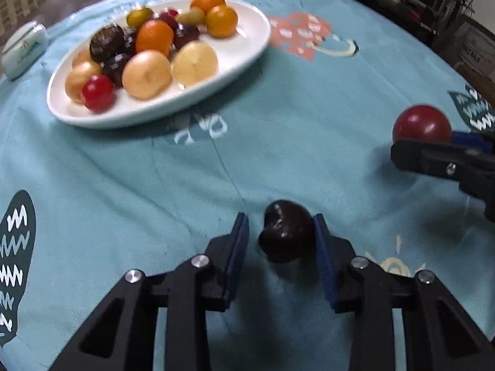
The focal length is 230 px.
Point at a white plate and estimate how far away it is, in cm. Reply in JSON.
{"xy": [237, 51], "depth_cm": 21.1}
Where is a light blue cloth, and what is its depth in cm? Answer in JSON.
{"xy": [302, 131], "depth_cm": 16.9}
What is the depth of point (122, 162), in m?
0.134
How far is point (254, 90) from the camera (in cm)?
18.9
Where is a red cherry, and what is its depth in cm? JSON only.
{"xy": [425, 123], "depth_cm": 10.6}
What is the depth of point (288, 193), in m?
0.139
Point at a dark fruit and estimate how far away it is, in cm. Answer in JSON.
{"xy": [286, 239], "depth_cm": 10.6}
